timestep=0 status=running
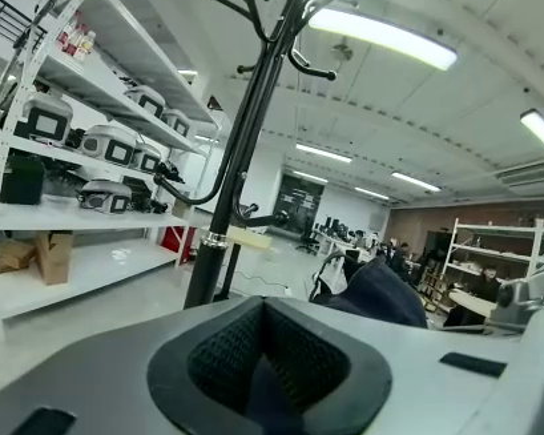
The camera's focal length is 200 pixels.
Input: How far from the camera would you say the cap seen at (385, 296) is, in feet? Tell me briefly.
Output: 0.5 ft, roughly.
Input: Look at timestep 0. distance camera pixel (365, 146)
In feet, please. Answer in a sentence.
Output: It's about 12.8 ft away.
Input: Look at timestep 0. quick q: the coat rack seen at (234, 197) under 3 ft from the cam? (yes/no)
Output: Yes.
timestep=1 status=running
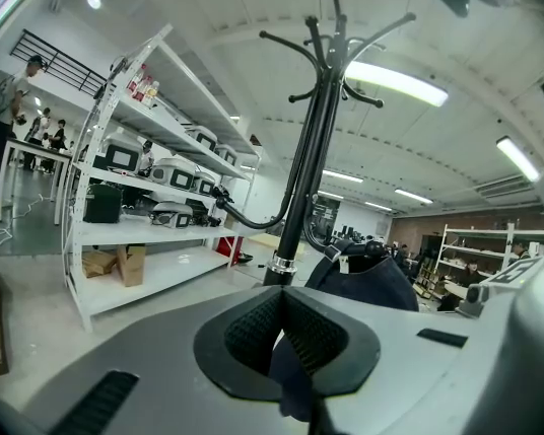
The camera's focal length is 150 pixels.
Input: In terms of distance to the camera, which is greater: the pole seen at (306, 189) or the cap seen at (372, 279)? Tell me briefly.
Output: Looks like the pole.
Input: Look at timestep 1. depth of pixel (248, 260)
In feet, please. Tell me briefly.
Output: Roughly 8.8 ft from the viewpoint.
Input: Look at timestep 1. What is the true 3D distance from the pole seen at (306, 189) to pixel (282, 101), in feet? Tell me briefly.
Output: Around 9.0 ft.
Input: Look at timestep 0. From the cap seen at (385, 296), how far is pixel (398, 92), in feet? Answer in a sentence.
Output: I'd say 9.4 ft.
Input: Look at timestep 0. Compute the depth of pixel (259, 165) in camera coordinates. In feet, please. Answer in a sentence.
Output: It's about 17.2 ft away.
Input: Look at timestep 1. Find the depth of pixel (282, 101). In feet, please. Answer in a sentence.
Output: Pixel (282, 101) sits about 7.2 ft away.
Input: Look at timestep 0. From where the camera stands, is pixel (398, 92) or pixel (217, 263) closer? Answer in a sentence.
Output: That would be pixel (217, 263).
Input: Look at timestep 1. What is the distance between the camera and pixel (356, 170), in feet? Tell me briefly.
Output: Maybe 12.8 ft.
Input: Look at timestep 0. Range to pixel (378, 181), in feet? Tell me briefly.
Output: Somewhere near 16.1 ft.
